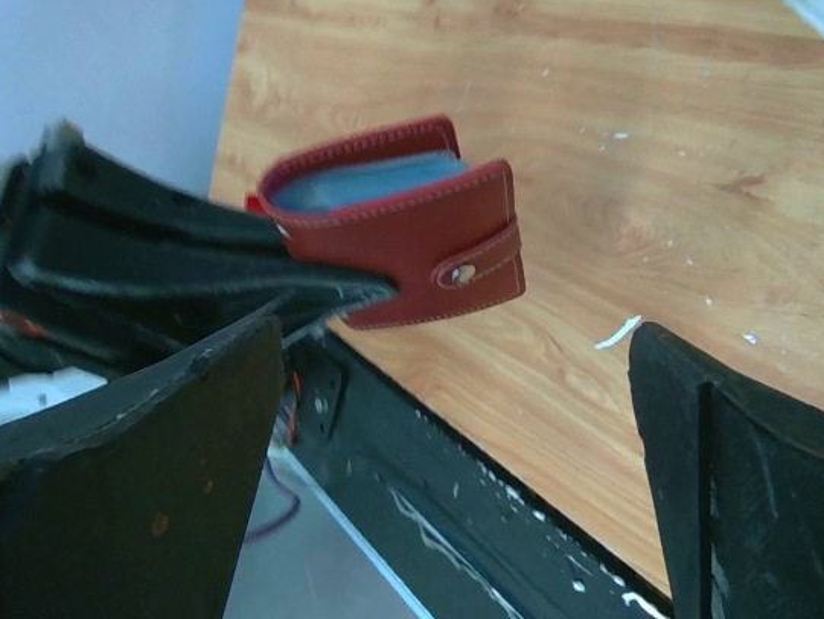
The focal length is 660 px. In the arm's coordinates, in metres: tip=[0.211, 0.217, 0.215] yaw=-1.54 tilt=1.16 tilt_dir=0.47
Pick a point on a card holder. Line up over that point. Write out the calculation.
Card holder: at (431, 237)
Going straight down, the gripper lands at: (783, 320)
Offset right in the image ≈ -0.061 m
Offset up in the image ≈ 0.031 m
Image right, in the arm's axes = (cos(yaw), sin(yaw)) = (cos(-1.54), sin(-1.54)) = (0.031, -1.000)
Image up, in the arm's axes = (-sin(yaw), cos(yaw)) = (1.000, 0.031)
Move = offset right × image right + offset up × image up = -0.061 × (0.031, -1.000) + 0.031 × (1.000, 0.031) = (0.029, 0.062) m
Target = tip + move = (0.211, 0.217) + (0.029, 0.062) = (0.240, 0.279) m
Distance to move = √(0.029² + 0.062²) = 0.068 m
Already lined up (within 0.02 m)? 0.068 ≥ 0.02, so no
